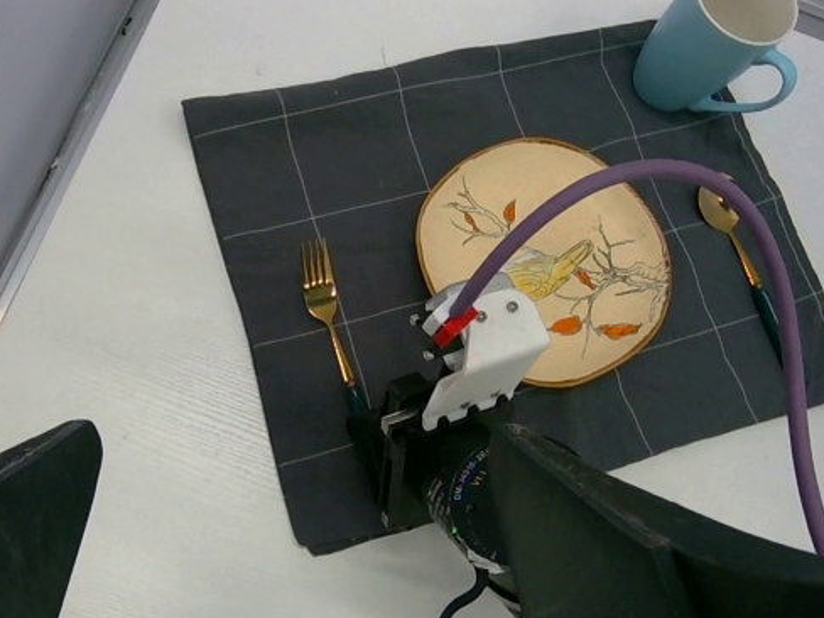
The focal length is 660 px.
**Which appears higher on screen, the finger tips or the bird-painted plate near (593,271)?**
the bird-painted plate near (593,271)

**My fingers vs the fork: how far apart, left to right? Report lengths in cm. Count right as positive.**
0.5

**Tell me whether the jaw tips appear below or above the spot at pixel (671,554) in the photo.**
above

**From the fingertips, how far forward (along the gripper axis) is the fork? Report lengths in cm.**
27.2

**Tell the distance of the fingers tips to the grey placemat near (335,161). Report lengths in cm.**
41.3

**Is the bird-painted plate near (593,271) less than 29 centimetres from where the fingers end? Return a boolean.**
false

